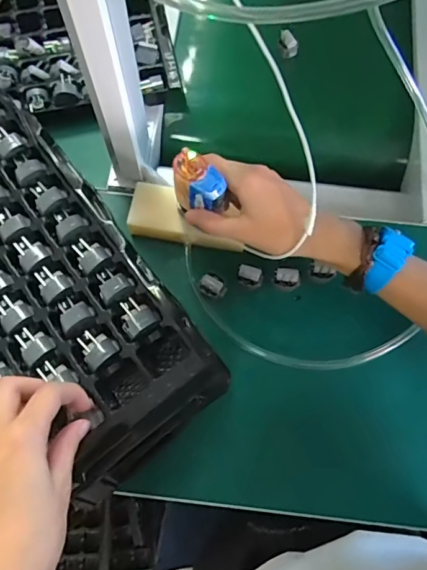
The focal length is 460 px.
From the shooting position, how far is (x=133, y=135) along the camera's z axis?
431 mm

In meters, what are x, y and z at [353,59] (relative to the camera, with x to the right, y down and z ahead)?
(0.169, -0.271, 0.549)

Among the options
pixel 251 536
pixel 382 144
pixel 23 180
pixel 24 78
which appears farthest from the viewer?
pixel 382 144

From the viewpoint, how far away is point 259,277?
45.2 cm

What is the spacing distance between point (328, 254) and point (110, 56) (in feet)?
0.762

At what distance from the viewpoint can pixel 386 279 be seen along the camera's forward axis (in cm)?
37.5

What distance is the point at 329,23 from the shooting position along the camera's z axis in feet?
1.776

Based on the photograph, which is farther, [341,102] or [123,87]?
[341,102]

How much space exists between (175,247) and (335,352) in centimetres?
19.5

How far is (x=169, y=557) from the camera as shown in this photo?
1.631 ft

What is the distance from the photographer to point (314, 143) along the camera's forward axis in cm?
63.2

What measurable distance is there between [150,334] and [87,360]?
1.99 inches

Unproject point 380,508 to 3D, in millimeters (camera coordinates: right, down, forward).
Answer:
(145, 194, 396)

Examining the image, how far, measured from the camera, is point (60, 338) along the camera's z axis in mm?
340

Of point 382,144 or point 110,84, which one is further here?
point 382,144

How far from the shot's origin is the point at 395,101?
1.771 feet

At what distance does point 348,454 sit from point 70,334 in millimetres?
267

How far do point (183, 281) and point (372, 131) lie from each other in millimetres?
319

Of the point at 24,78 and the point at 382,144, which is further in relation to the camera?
the point at 382,144

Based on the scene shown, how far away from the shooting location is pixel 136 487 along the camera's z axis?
40.8 cm

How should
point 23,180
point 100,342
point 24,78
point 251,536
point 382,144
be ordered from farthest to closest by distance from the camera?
point 382,144 > point 24,78 > point 251,536 > point 23,180 > point 100,342

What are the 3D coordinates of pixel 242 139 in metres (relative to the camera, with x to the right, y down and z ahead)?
(0.040, -0.198, 0.620)

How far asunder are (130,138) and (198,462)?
0.310 metres
